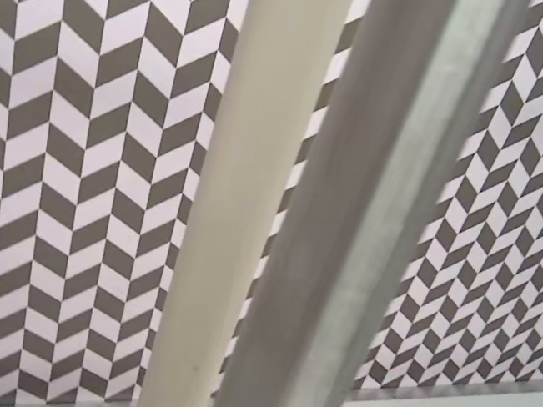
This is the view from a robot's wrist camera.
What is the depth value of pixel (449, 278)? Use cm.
Approximately 57.2 centimeters.
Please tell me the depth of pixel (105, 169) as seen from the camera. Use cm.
37.3 centimeters from the camera.
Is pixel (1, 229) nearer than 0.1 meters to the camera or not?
No.
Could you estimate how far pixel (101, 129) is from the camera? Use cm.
About 35.8 centimeters from the camera.
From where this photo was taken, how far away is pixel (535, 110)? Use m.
About 0.508 meters.
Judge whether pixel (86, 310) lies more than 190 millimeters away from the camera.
Yes.
